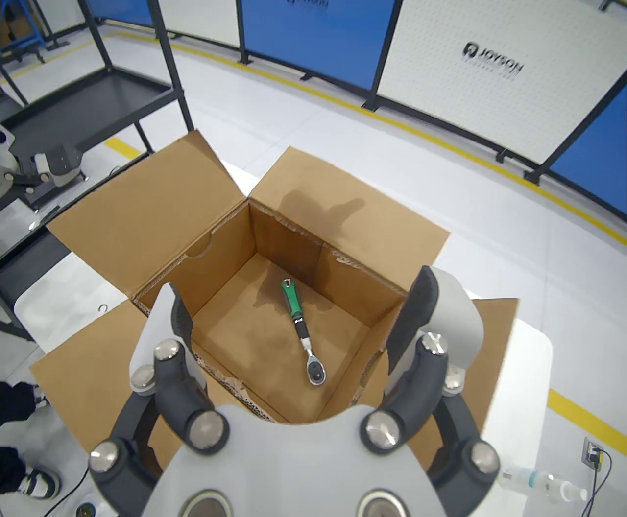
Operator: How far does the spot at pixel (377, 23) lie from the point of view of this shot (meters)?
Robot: Maybe 1.604 meters.
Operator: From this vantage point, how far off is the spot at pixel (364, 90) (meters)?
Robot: Close to 2.015 meters.
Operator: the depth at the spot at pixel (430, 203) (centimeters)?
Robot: Roughly 154.2 centimeters.
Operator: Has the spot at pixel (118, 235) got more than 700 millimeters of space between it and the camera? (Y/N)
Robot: N
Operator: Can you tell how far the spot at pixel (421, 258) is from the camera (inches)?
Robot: Around 13.2 inches.
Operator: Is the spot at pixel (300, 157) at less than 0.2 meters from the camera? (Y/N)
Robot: N
